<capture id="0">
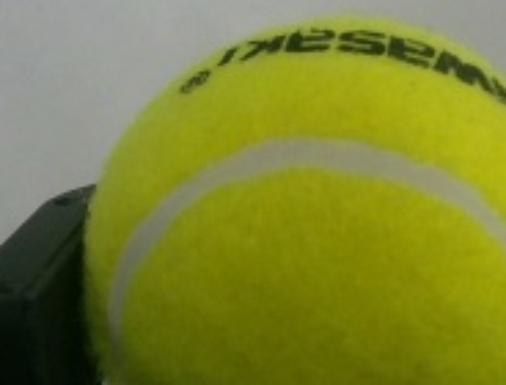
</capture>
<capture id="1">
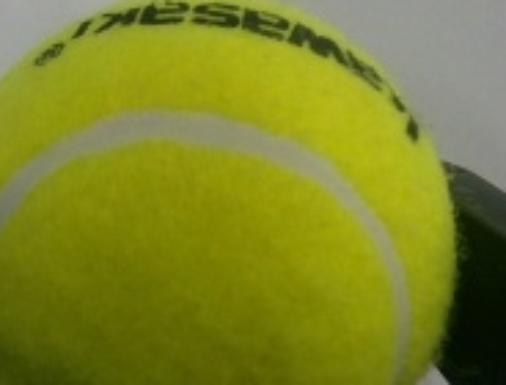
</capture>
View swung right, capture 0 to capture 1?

Yes

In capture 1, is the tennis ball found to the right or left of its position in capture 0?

Left

